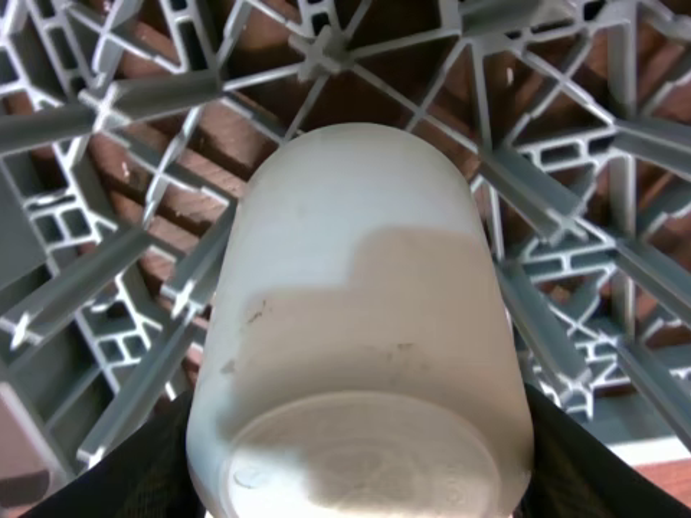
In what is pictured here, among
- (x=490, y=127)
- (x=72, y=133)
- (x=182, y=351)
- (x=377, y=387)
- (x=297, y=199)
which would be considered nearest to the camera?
(x=377, y=387)

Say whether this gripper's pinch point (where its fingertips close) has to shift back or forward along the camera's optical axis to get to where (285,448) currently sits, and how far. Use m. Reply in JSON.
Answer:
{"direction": "back", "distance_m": 0.024}

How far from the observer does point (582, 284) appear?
21.6cm

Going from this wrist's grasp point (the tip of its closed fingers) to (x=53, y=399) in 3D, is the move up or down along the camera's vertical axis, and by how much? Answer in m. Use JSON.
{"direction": "down", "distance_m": 0.030}

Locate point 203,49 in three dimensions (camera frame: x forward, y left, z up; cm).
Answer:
(17.8, 5.4, 8.0)

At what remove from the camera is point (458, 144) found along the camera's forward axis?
19.1cm

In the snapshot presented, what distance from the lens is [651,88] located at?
182 mm

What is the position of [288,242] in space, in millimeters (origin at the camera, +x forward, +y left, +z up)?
(91, 11, 3)

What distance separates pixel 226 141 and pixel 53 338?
12.6cm

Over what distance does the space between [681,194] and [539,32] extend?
0.299ft

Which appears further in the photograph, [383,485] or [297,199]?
[297,199]

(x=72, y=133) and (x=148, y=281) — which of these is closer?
(x=72, y=133)

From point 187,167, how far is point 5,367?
4.32 inches

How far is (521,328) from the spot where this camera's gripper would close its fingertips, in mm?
98

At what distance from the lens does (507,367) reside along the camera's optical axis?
0.266ft

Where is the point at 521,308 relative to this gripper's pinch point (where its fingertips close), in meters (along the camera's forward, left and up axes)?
(0.080, -0.066, 0.016)

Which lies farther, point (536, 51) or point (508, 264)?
point (508, 264)

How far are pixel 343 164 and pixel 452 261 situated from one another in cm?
3.4

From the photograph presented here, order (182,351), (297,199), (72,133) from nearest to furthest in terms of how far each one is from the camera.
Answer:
(297,199) < (72,133) < (182,351)

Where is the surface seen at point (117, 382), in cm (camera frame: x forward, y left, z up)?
(24.2, 11.8, -6.4)

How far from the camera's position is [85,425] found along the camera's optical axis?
23.1 cm

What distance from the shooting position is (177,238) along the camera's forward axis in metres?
0.225

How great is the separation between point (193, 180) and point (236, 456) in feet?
0.482

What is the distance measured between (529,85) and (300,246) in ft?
0.482

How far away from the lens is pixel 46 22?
0.177m

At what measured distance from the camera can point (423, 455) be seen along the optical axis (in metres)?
0.072

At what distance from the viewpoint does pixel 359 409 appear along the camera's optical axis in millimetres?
69
